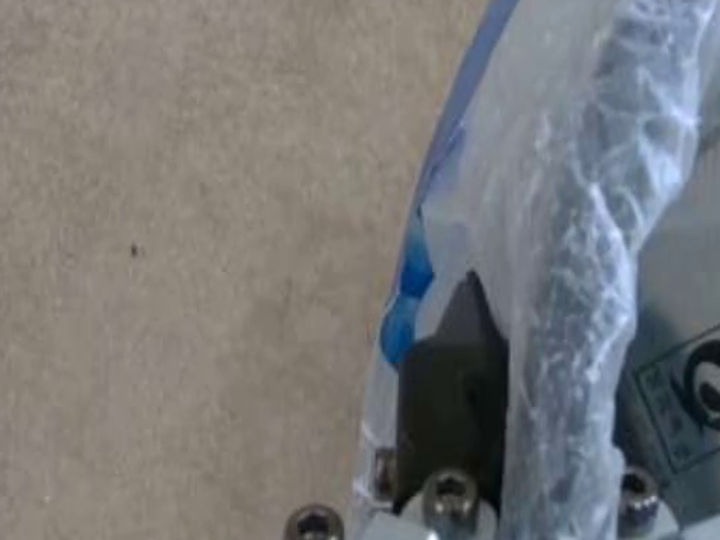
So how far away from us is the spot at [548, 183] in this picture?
Looks like 10.1cm.
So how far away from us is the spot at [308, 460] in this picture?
Looks like 42.8cm.
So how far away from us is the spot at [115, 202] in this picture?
Looks like 43.3cm.
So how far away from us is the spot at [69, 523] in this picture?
Looks like 38.1cm.
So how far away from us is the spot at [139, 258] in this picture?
Looks like 42.9cm.
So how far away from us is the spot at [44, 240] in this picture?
Looks like 41.5cm.
